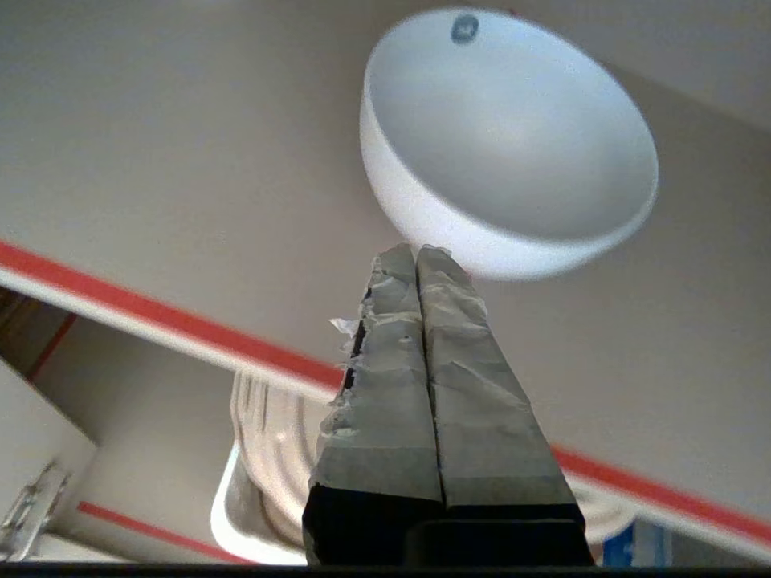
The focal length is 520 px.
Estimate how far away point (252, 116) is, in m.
0.237
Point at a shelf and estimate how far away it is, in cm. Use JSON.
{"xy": [97, 160], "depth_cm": 20.8}
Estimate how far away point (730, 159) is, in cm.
31.2
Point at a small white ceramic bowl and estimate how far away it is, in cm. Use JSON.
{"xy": [509, 145], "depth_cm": 23.9}
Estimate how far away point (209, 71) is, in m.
0.241
